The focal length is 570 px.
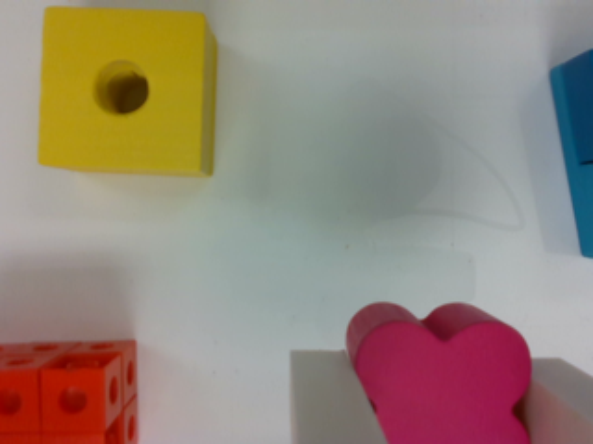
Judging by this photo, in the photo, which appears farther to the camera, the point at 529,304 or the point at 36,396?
the point at 529,304

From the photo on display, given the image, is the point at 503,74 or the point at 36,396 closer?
the point at 36,396

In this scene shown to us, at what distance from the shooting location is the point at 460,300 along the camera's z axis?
212 mm

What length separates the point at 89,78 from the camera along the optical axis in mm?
177

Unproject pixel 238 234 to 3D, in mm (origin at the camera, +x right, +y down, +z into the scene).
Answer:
(-22, 5, 209)

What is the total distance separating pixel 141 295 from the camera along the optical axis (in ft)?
0.685

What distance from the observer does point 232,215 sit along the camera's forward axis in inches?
8.22

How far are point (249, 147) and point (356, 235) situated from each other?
0.051 meters

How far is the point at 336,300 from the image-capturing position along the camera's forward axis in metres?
0.211

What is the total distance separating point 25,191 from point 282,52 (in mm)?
106

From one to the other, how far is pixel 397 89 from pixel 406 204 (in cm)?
4.2

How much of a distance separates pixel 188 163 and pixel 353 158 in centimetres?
6.3

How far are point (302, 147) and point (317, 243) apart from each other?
0.036 metres

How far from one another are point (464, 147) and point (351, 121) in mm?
43

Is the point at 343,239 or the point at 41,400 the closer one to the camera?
the point at 41,400

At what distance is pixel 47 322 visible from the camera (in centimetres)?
20.8

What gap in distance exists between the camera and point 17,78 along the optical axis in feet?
0.673

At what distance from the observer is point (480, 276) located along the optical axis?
8.35 inches

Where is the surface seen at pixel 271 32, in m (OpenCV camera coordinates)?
(-0.010, -0.068, 0.207)

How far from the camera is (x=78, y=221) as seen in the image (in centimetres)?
20.7

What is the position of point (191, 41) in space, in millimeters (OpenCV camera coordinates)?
(-33, -56, 177)
